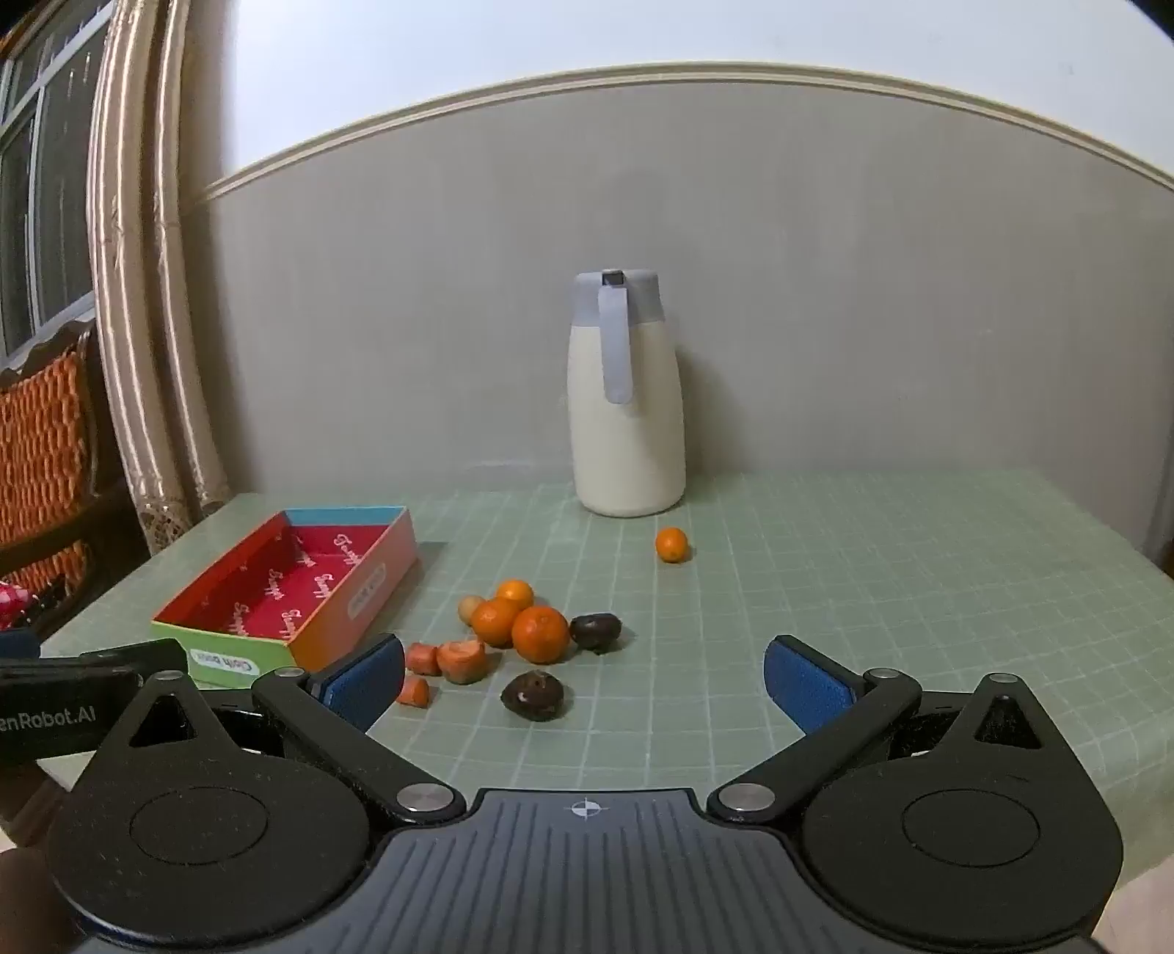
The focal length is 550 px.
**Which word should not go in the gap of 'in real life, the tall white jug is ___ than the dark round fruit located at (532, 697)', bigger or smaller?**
smaller

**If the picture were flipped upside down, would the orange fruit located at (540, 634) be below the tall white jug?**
no

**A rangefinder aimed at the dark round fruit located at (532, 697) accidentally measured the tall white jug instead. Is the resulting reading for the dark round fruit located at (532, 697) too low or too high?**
too high

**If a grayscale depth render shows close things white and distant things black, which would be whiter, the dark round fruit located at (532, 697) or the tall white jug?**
the dark round fruit

